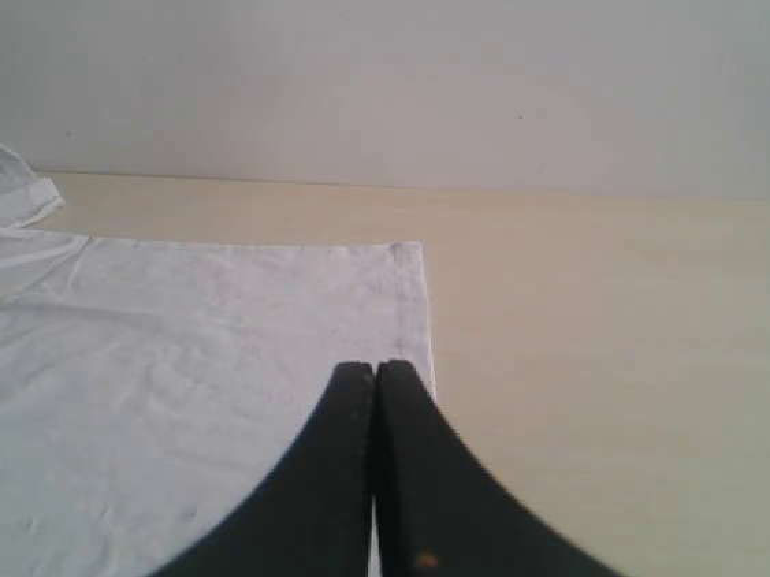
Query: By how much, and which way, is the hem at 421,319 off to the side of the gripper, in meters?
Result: right: 0.042 meters
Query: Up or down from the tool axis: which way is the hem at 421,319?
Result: down
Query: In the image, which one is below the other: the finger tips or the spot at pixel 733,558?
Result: the spot at pixel 733,558
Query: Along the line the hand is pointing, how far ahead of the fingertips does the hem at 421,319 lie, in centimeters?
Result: 33.3 centimeters
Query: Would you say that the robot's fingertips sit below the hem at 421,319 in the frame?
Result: yes
